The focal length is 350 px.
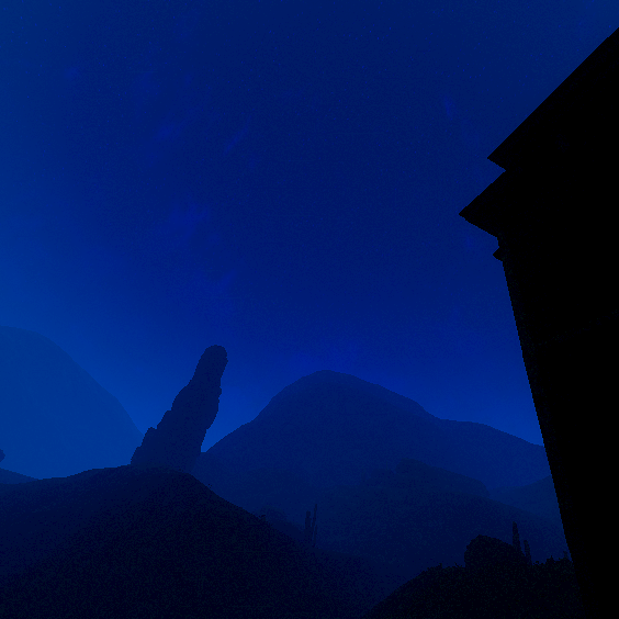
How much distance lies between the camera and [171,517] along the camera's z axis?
36692 millimetres

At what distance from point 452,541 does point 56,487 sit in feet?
181

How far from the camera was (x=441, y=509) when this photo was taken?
5421 centimetres

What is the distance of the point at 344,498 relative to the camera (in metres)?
64.1

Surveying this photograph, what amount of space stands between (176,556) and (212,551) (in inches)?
117

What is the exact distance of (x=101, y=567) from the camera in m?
30.2

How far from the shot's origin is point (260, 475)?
78.3 meters

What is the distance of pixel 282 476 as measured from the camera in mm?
78059

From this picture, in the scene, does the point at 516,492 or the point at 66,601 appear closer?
the point at 66,601

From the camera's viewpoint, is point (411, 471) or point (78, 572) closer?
point (78, 572)

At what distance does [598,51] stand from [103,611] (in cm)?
3933

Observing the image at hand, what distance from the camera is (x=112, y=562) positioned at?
30591 mm

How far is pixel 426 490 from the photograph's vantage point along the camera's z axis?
60411 mm

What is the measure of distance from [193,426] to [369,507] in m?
35.6

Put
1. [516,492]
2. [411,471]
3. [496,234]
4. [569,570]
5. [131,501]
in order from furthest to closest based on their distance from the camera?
[516,492] > [411,471] > [131,501] > [569,570] > [496,234]

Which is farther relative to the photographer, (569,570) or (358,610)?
(358,610)

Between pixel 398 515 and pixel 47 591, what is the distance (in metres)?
44.5

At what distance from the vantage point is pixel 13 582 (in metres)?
29.6

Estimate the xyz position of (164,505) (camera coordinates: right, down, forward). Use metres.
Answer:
(-15.83, 21.36, 39.27)

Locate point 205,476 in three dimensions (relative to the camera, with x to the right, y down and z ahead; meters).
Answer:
(-23.19, 37.50, 80.35)

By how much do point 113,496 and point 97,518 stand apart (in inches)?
273

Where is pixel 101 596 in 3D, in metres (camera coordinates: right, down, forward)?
(-16.09, 22.22, 28.25)

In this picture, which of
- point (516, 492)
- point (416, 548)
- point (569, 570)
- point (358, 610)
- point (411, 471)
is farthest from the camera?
point (516, 492)
